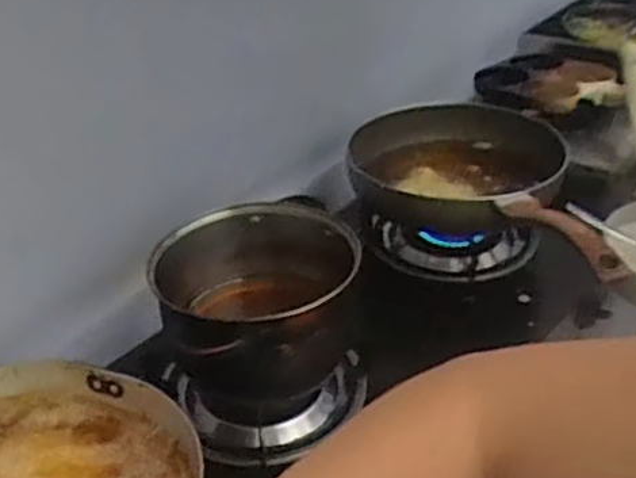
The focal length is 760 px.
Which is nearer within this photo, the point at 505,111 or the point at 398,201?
the point at 398,201

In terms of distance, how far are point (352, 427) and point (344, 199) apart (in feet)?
2.648

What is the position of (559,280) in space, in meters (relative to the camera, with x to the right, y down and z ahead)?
(0.297, 0.053, 0.959)

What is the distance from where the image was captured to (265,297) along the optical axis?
883 mm

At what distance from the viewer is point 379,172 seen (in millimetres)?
1151

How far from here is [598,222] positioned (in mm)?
857

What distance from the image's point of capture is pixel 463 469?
0.307 m

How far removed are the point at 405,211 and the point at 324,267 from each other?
0.163 meters

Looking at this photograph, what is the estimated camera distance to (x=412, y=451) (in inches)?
12.25

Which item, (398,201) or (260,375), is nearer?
(260,375)

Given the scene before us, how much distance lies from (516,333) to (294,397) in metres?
0.346

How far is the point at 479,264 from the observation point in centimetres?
101.6

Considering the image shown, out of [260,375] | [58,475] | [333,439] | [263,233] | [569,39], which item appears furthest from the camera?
[569,39]

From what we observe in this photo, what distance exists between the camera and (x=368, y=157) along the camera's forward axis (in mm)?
1133

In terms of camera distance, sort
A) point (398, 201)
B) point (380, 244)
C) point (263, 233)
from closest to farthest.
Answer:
point (263, 233), point (398, 201), point (380, 244)

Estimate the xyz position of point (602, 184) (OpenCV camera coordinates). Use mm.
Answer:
(416, -78, 1155)

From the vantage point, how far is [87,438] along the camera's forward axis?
62.9 cm

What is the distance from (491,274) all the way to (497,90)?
1.205ft

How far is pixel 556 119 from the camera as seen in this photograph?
1.200 metres

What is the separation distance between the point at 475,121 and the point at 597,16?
1.798 feet

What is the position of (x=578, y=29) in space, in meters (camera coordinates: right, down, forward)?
(0.471, -0.379, 1.450)

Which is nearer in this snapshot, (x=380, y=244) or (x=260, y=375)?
(x=260, y=375)

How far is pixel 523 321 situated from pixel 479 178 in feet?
0.668
